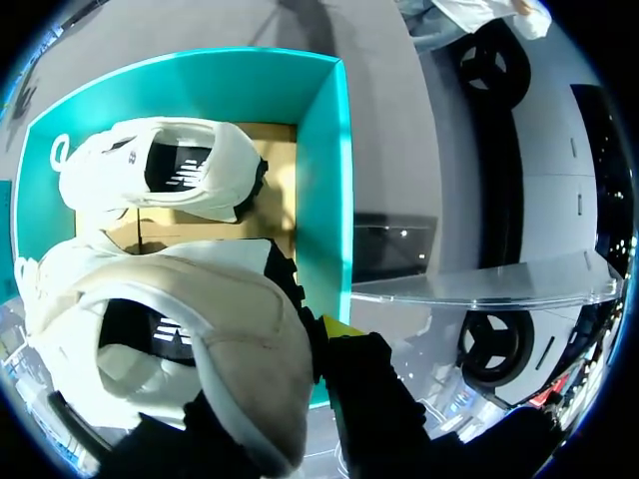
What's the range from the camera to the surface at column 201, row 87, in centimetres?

Somewhere near 13.4 cm.

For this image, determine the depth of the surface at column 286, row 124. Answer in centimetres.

I'd estimate 24.2 cm.

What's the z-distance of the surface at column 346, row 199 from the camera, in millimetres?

134 mm or so.

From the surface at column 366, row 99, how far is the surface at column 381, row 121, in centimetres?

Just about 4.4 cm.

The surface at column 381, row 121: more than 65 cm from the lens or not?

no

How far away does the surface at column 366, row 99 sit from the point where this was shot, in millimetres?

Approximately 280 mm.

